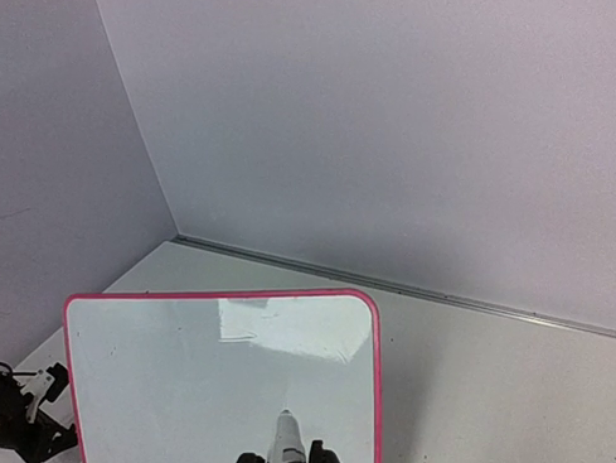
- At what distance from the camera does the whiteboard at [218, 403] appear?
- 378 millimetres
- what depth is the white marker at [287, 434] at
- 103 millimetres
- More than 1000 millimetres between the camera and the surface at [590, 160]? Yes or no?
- no
